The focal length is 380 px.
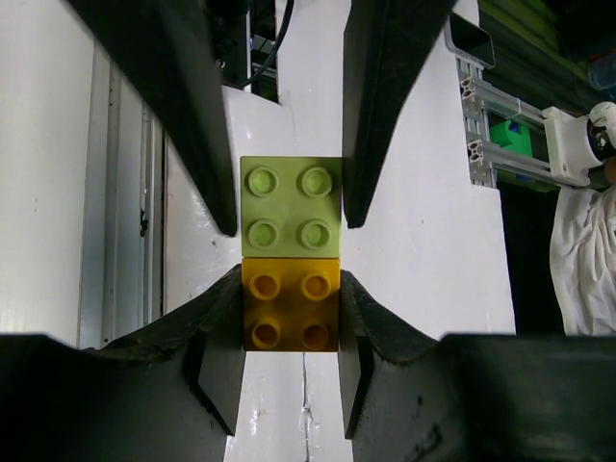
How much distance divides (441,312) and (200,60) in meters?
0.55

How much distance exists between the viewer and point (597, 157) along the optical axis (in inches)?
30.73

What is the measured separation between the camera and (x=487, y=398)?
0.106 feet

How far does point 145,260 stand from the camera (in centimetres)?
34.8

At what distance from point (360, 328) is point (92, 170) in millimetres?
324

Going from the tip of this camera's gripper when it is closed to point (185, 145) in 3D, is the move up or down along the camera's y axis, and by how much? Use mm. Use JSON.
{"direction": "up", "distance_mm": 37}

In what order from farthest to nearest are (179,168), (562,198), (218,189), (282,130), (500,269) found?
(562,198) > (500,269) > (282,130) > (179,168) > (218,189)

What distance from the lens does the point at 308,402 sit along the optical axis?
1.350ft

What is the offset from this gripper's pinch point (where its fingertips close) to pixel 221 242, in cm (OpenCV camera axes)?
(-8.0, -0.9, 22.8)

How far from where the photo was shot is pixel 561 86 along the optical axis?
3.49m

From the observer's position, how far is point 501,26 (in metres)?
2.98

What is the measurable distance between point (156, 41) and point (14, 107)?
31.9cm

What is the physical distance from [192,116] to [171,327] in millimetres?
47

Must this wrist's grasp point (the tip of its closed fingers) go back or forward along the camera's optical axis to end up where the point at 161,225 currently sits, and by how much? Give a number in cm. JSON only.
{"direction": "forward", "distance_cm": 21.0}

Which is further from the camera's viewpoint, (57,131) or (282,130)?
(282,130)

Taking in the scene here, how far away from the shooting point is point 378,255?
505 millimetres

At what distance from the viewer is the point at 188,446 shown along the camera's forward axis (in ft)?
0.25

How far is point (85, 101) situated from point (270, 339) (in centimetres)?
31.5

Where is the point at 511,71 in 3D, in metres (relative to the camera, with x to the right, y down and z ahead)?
(1.603, -1.281, 2.947)

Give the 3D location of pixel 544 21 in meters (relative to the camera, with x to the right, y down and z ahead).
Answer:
(2.222, -2.002, 3.517)

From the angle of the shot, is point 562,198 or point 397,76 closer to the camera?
point 397,76

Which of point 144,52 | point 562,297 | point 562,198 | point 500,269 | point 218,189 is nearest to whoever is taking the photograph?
point 144,52

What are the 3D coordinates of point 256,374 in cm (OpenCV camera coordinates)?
(-5.2, 14.1, 37.7)

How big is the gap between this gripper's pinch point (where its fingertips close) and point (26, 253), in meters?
0.25

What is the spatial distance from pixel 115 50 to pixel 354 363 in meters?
0.08

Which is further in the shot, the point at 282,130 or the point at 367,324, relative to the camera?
the point at 282,130

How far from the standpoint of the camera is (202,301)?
104 millimetres
